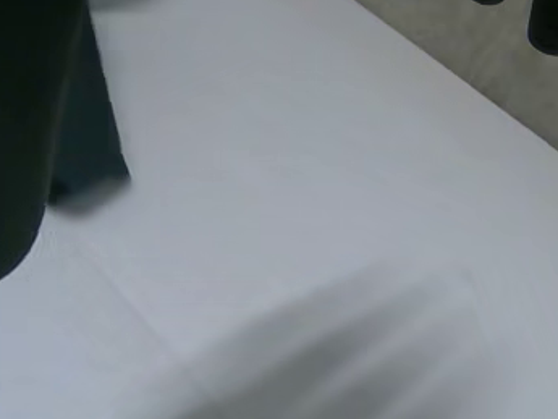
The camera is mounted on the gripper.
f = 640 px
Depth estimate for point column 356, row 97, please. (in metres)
About 0.535 m.

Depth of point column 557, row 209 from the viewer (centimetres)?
About 52.0 cm.

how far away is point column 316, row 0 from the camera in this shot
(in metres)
About 0.722 m.

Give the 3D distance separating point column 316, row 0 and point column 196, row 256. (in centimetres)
About 48.6 cm.

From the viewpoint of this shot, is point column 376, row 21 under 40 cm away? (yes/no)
No.

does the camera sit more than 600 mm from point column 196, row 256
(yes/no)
No.

